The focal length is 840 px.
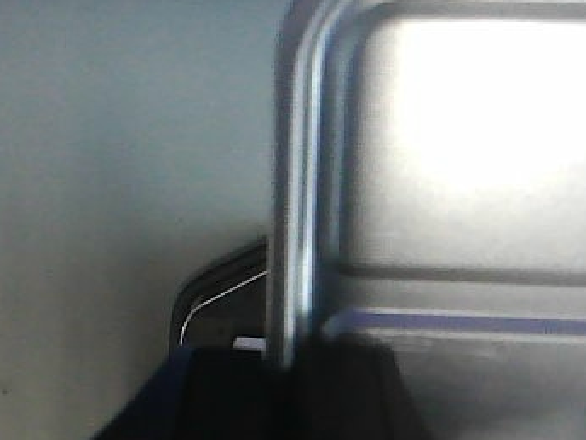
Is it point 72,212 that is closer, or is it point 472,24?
point 472,24

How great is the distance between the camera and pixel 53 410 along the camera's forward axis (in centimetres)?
102.4

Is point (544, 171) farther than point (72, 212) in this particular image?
No

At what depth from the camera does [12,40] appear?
0.92 metres

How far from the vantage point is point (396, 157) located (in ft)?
0.37

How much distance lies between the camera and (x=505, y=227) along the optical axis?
4.62 inches

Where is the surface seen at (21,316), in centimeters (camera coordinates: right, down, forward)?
(-32.0, 11.3, 98.4)

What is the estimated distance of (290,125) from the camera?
0.11 m

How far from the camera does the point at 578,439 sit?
0.13m

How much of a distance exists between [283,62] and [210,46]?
861 mm

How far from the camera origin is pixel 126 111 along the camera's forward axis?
3.074ft

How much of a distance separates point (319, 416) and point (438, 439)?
3.7 centimetres

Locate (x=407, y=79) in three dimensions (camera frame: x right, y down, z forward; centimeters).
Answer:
(1.5, -1.8, 11.1)

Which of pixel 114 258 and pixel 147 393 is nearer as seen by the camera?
pixel 147 393

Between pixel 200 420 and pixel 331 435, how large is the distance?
0.02 metres

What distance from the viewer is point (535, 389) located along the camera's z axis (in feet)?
0.41

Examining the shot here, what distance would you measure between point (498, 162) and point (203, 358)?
0.05 metres

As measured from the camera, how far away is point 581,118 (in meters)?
0.11

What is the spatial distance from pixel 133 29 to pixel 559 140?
86.7 centimetres

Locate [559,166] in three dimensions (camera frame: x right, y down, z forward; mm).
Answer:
(36, -7, 116)
